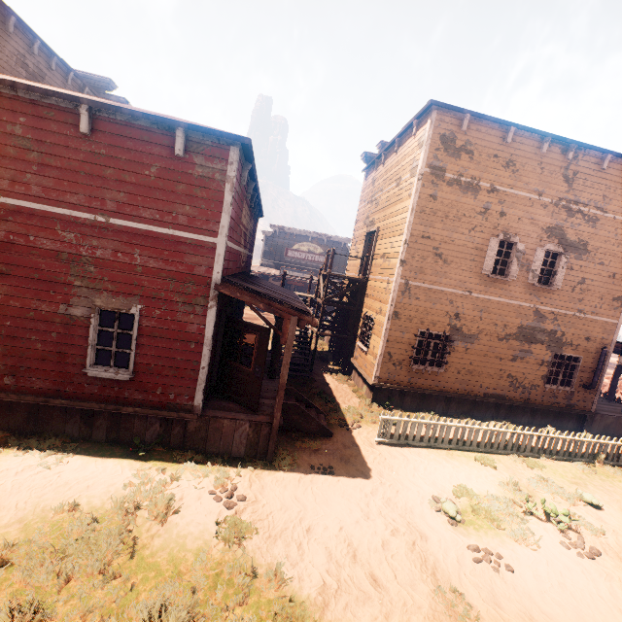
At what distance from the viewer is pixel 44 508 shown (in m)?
5.25

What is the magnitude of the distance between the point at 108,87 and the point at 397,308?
19486mm

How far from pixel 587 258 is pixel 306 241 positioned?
25091 mm

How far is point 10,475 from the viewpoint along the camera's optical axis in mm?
5820

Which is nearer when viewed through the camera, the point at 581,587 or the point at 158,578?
the point at 158,578

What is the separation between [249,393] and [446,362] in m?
8.06

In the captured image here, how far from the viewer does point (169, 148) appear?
638cm

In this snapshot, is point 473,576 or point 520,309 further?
point 520,309

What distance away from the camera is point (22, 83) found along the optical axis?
5691mm

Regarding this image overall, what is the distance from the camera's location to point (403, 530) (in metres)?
6.19

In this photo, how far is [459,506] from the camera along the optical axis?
7203 millimetres

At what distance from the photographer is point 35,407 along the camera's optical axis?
6.91 meters

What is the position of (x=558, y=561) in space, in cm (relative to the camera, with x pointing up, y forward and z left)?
(-496, 617, -491)

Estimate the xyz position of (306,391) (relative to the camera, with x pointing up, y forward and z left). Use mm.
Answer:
(-3215, 12469, 175)

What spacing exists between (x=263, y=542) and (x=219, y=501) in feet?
4.02

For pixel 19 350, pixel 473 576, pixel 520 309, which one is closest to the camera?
pixel 473 576

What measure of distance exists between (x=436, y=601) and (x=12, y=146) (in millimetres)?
11054

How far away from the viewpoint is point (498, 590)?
17.3ft

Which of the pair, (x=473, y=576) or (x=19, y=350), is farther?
(x=19, y=350)

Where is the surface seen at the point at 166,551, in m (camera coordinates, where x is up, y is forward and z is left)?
(-3.78, 4.89, 2.27)

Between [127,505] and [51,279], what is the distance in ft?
15.5

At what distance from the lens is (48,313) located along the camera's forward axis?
656 cm

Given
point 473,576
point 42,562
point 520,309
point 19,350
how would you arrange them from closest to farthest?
1. point 42,562
2. point 473,576
3. point 19,350
4. point 520,309
